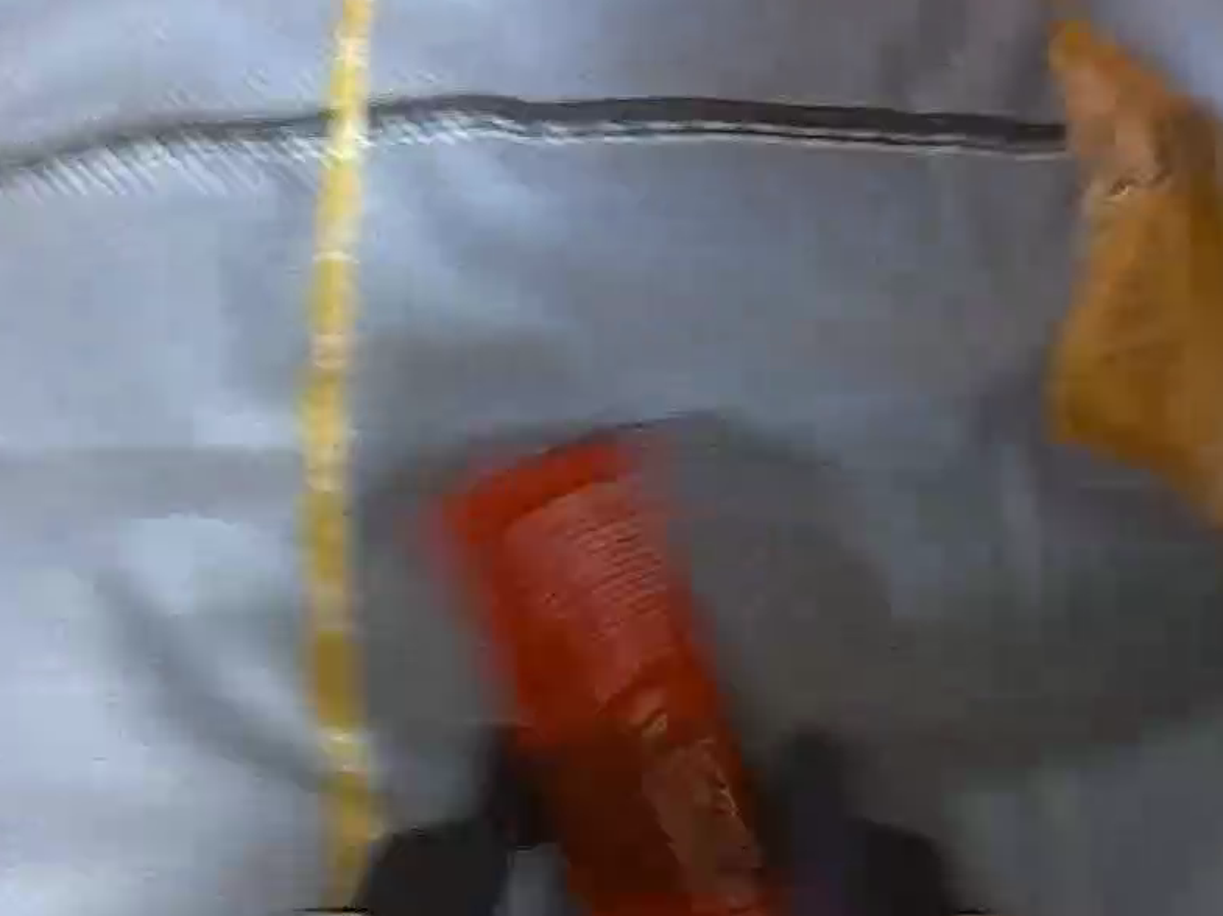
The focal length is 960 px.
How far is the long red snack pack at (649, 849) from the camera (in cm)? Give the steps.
Actual size: about 2.4 cm
Edges: (569, 878), (750, 814)
Apparent size = sqrt((750 - 569)^2 + (878 - 814)^2) = 192 px
Distance from the camera = focal length * actual size / apparent size = 960 * 2.4 / 192 = 12.0 cm
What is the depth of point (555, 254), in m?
0.154
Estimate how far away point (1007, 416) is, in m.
0.160
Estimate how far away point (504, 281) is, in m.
0.151
